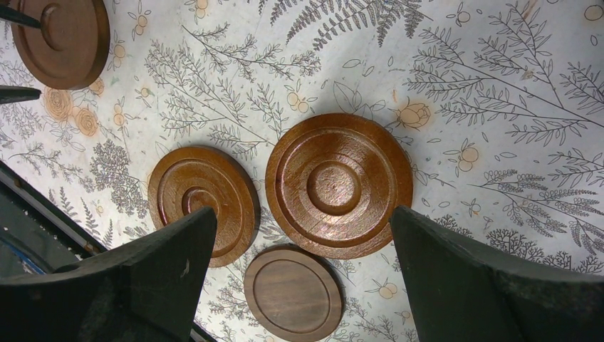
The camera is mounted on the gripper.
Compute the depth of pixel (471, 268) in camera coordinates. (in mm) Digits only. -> 78
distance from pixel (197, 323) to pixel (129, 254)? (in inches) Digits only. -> 10.4
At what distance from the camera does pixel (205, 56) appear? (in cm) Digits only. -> 24.7
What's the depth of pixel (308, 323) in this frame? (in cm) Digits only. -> 26.3
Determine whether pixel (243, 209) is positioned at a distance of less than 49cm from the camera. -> yep
